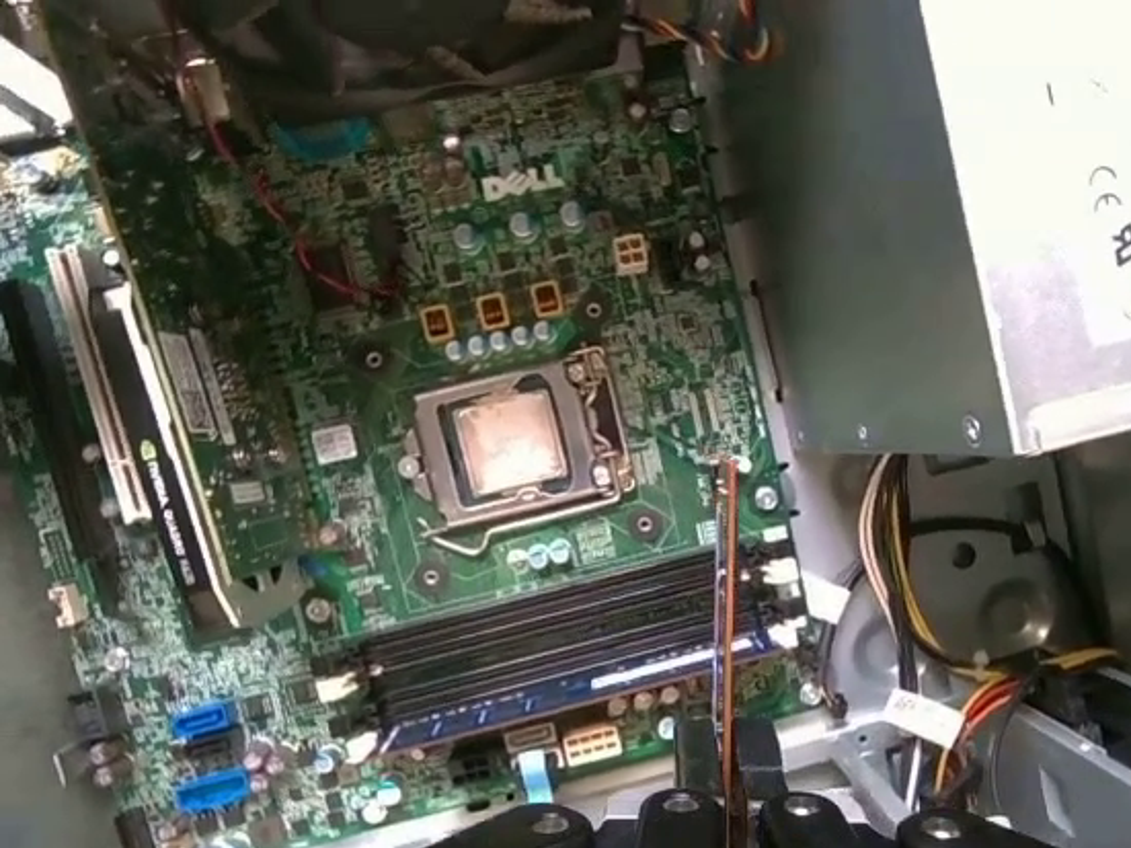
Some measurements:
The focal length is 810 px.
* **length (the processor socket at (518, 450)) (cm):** 7
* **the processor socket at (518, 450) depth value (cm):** 27
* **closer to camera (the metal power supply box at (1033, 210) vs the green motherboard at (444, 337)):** metal power supply box
